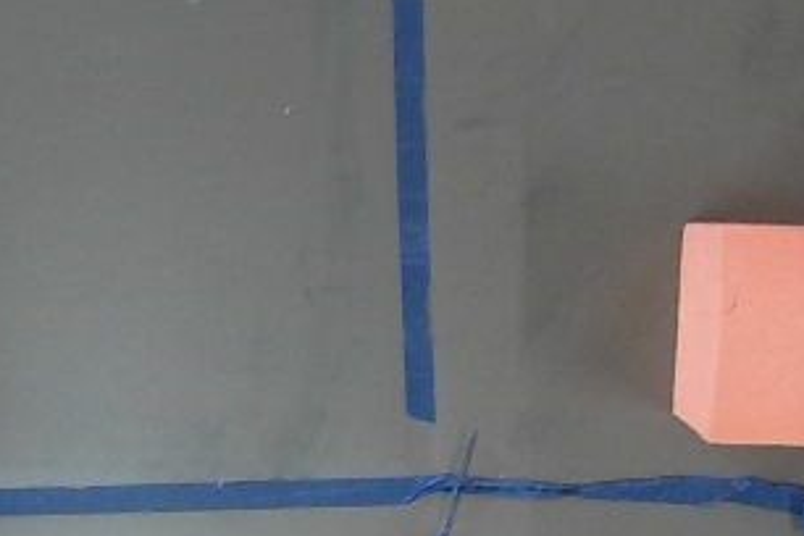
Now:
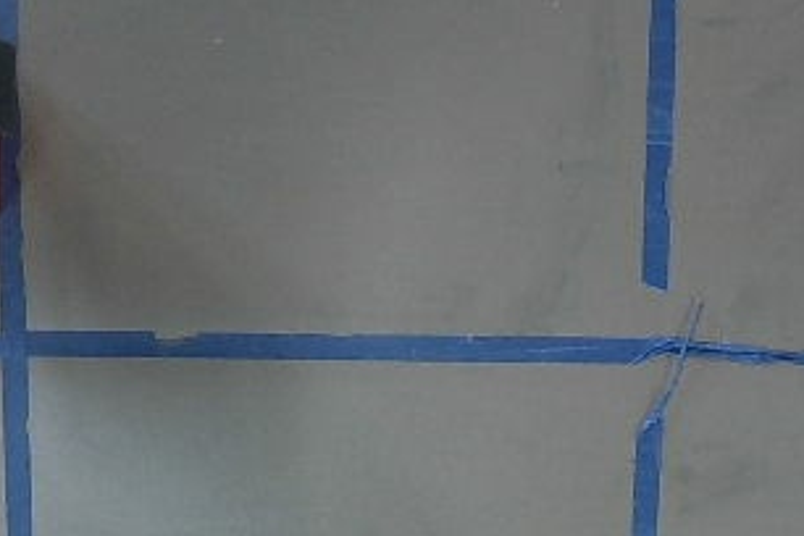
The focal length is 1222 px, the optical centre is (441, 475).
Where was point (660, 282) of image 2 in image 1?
[427, 414]
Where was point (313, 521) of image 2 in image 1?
out of view
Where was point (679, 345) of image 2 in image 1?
[452, 483]
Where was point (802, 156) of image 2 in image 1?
[576, 271]
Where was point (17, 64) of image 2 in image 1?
out of view
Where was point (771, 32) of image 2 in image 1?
[531, 135]
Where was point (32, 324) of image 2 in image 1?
out of view
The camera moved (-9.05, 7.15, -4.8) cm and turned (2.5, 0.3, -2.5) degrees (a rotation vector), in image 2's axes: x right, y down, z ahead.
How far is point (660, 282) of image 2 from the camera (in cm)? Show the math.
In image 1: (427, 414)
Lens distortion: small
Corrected for the turn = (427, 414) rotated by (-2.5, -0.3, 2.5) degrees = (422, 467)
Shift in x = 422 - 660 = -238 px
Pixels from centre = 422 - 441 = -19 px
Depth = (focal length * move right - pixels from centre * move ahead) / shift = (1222 * (-9.05) - (-19) * (-4.8)) / (-238) = (-11059.1 - 91.2) / (-238) = -11150.3 / (-238) = 46.8 cm
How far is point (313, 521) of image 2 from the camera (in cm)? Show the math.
In image 1: out of view, so can't triangulate
Depth by eye: about 48.7 cm
